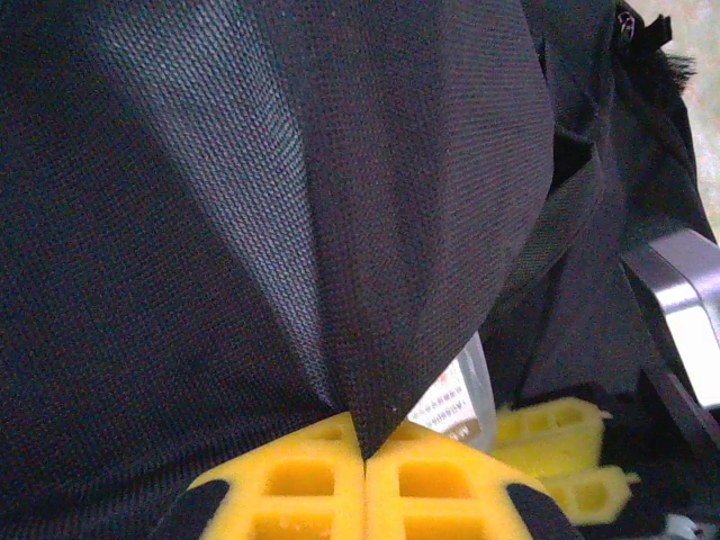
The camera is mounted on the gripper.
Do you have the lifted fabric in sight? Answer in JSON.
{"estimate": true}

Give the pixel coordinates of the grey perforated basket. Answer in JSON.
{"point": null}

